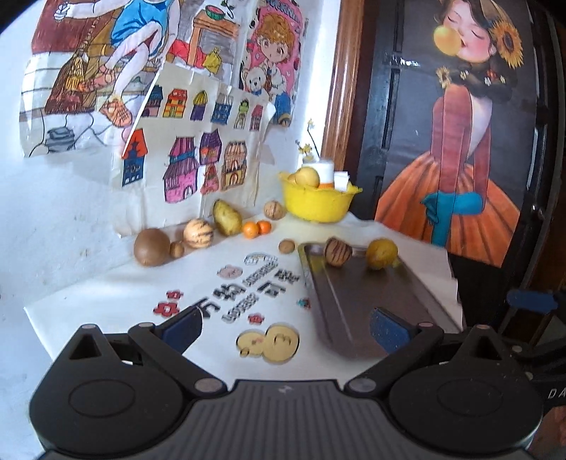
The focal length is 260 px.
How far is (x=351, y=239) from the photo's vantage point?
59.1cm

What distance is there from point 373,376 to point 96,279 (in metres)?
0.359

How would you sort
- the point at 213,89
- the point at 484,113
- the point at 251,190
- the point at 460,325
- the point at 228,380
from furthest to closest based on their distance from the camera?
the point at 484,113
the point at 251,190
the point at 213,89
the point at 460,325
the point at 228,380

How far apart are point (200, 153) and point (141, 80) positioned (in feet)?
0.569

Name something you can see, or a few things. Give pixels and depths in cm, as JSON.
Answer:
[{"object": "loose fruits", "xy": [197, 233], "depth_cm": 41.3}]

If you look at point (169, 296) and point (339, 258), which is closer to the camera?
point (169, 296)

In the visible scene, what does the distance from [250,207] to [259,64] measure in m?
0.339

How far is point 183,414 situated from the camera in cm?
4.8

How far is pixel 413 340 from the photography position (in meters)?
0.078

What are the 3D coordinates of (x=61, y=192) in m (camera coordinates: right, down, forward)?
(-0.270, -0.064, 0.227)

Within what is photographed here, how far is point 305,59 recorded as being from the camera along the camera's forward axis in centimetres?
61.5

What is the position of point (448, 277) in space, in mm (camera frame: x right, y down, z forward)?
(337, 66, 461)

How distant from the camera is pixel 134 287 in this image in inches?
11.72

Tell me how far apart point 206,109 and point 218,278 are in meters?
0.281

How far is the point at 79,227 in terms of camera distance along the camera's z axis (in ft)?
0.864

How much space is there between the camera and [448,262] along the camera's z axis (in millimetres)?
546

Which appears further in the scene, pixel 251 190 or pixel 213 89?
pixel 251 190

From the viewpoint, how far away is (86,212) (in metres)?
0.268
